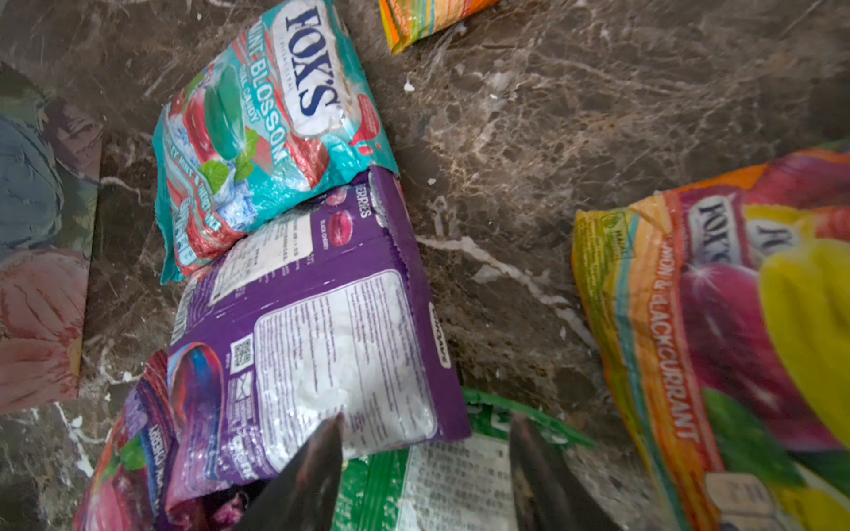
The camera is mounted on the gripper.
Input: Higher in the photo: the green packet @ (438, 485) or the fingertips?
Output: the fingertips
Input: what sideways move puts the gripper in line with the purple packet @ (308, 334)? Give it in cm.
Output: 4.4 left
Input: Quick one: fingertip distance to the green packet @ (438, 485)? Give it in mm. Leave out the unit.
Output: 27
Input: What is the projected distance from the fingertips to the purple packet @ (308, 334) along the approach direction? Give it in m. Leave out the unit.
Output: 0.030
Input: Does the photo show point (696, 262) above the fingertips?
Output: yes
